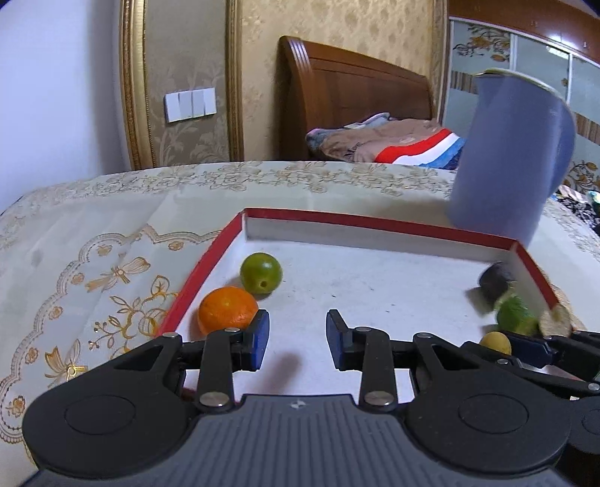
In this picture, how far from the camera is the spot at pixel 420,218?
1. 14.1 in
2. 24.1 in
1
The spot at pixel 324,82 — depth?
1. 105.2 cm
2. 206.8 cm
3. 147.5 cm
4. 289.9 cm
1
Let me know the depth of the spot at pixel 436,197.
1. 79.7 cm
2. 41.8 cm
2
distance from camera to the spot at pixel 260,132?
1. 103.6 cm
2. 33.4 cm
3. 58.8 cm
1
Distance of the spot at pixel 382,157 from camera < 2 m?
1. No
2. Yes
2
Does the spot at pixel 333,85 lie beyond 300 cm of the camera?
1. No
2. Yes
1
